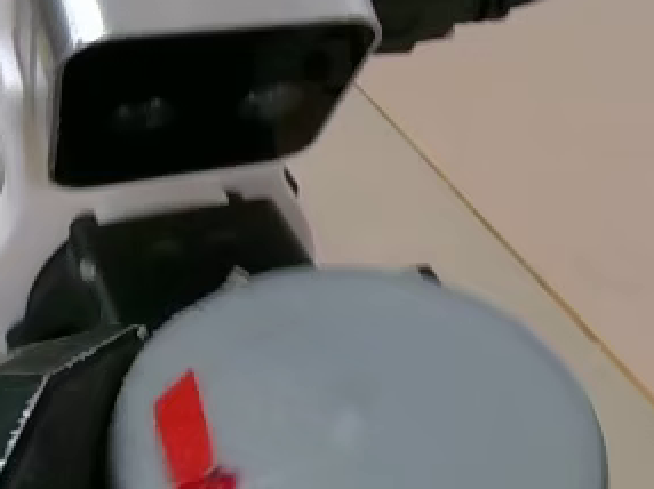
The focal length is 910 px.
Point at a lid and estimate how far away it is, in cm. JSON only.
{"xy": [362, 453], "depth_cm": 8.0}
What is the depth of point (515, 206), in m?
0.480
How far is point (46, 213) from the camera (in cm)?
14.0
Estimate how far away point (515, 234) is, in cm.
45.8
